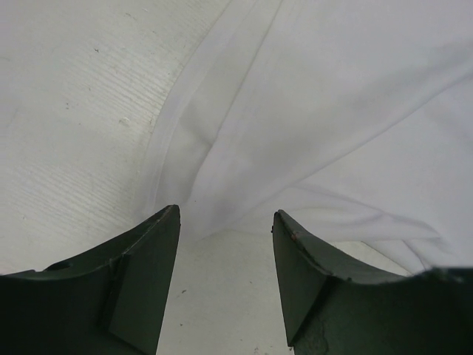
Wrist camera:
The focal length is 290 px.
Along the gripper's pointing direction, how far is the fingertip plane from the white cloth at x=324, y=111, in millimeters? Number only.
137
Lateral offset direction of the white cloth relative to the TCP: left or right?
right
